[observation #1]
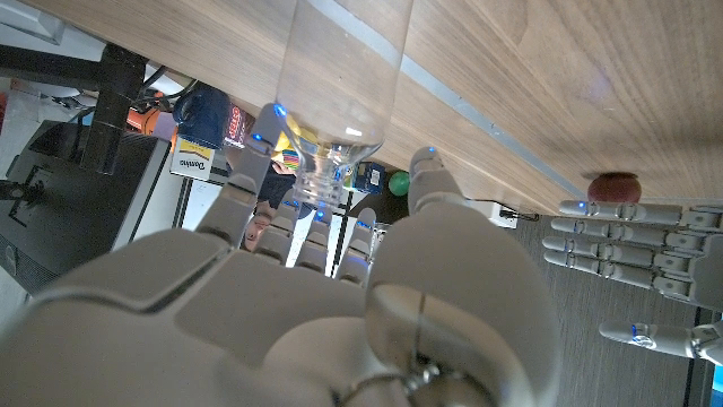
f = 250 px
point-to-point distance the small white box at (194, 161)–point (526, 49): 78.3 centimetres
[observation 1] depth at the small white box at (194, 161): 70.7 centimetres
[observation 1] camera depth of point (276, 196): 141.3 centimetres
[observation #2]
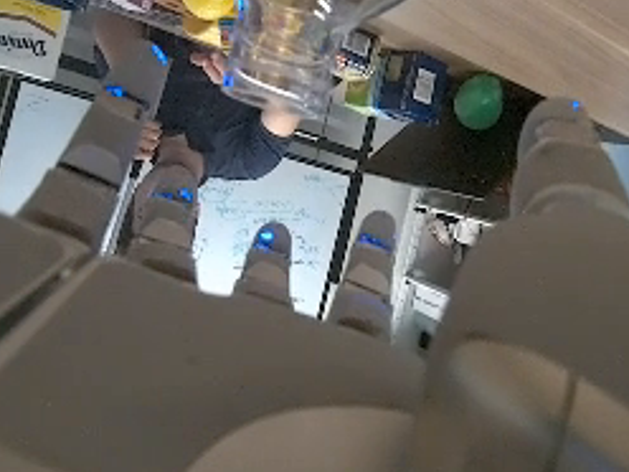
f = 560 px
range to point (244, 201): 202.4 centimetres
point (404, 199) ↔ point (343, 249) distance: 48.3 centimetres
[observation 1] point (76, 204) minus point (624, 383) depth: -60.0 centimetres
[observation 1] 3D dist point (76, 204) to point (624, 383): 202.0 centimetres
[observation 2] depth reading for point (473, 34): 46.7 centimetres
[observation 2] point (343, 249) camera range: 219.0 centimetres
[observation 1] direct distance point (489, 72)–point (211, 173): 178.8 centimetres
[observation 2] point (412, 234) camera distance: 244.4 centimetres
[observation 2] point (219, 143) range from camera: 147.8 centimetres
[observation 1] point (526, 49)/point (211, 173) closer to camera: point (526, 49)
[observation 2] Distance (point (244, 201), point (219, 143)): 55.7 centimetres
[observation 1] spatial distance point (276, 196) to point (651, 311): 187.6 centimetres
